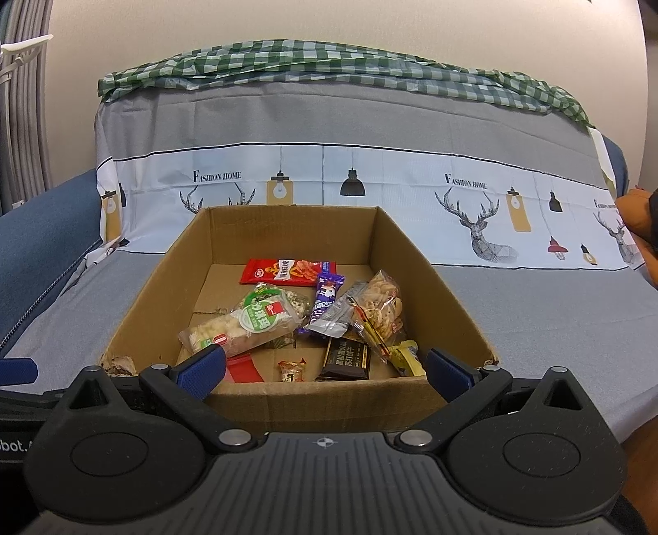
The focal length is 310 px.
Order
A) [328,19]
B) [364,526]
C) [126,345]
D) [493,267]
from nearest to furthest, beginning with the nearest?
[364,526] → [126,345] → [493,267] → [328,19]

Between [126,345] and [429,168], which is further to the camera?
[429,168]

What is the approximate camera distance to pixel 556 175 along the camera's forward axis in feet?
2.400

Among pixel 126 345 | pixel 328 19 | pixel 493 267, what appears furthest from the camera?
pixel 328 19

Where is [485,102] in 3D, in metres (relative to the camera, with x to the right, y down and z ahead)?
(0.454, -0.497, 0.693)

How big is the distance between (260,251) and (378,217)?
196 mm

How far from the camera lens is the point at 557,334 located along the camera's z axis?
0.402 metres

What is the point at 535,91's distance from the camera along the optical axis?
2.276 feet

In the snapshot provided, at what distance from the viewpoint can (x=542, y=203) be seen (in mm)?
709

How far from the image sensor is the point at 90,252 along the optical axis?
520 mm

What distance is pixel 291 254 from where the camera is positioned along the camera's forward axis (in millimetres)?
502

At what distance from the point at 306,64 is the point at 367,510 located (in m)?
0.797

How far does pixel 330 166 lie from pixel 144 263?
46.1 cm

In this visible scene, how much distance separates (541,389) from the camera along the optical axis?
6.8 cm

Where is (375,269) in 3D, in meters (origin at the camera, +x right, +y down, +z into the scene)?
(0.077, -0.010, 0.488)

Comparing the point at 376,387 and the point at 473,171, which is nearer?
the point at 376,387

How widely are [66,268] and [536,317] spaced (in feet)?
2.851

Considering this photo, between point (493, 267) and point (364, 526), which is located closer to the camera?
point (364, 526)

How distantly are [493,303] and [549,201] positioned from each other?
50.1cm

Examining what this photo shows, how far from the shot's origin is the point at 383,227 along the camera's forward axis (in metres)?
0.454

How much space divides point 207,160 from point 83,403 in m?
0.701

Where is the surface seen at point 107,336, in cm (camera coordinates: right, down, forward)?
(-31.2, 8.6, 35.1)

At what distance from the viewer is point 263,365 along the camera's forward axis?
1.019 feet
